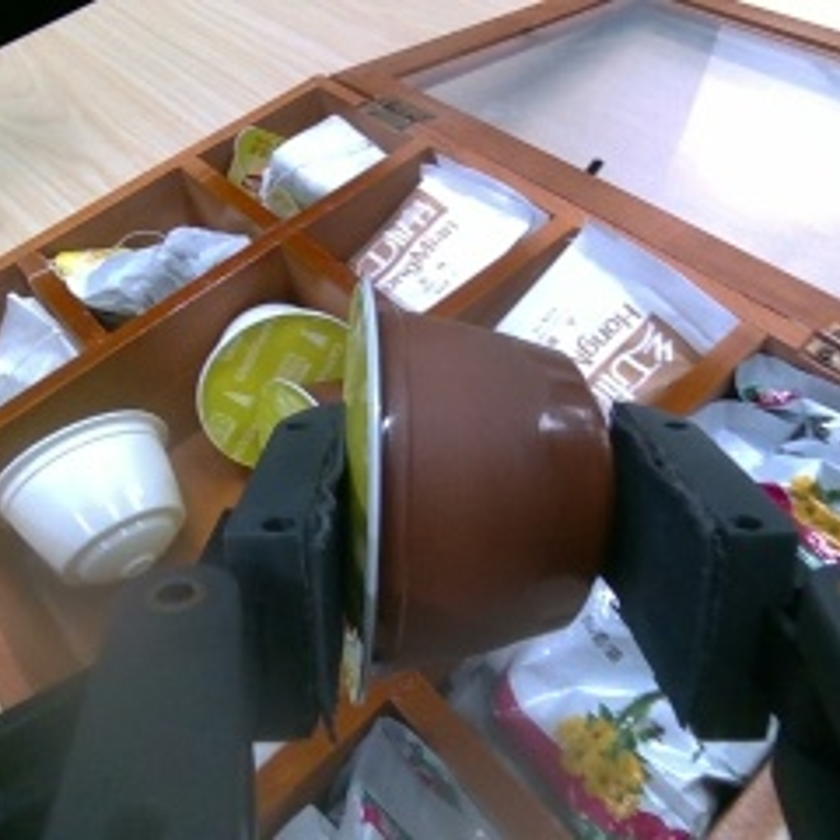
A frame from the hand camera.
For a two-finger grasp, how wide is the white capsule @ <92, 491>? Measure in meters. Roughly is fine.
roughly 0.05 m
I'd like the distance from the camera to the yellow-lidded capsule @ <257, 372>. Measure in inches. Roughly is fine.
roughly 9 in
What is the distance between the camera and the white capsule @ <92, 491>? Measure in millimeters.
roughly 202 mm
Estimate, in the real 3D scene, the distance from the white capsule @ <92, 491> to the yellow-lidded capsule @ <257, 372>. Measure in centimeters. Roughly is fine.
roughly 6 cm
